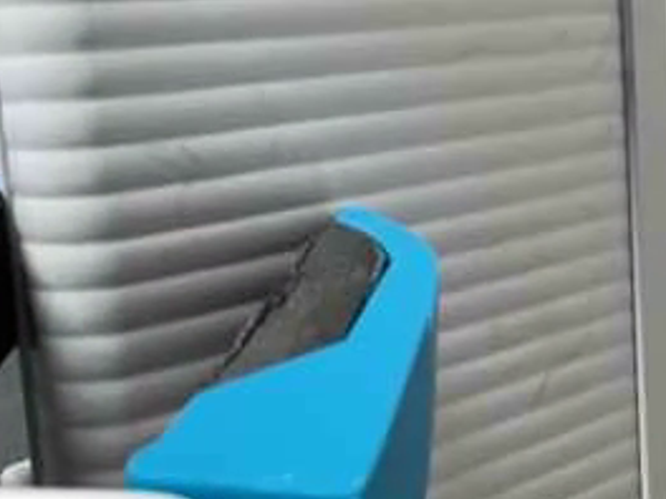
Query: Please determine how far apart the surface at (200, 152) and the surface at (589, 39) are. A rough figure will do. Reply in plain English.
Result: The distance of the surface at (200, 152) from the surface at (589, 39) is about 4 cm.
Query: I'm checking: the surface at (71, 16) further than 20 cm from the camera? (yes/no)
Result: no
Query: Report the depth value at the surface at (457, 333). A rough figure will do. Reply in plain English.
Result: The distance between the lens and the surface at (457, 333) is 11 cm.
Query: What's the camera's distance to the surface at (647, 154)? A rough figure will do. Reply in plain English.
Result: The camera sees the surface at (647, 154) at a depth of 12 cm.
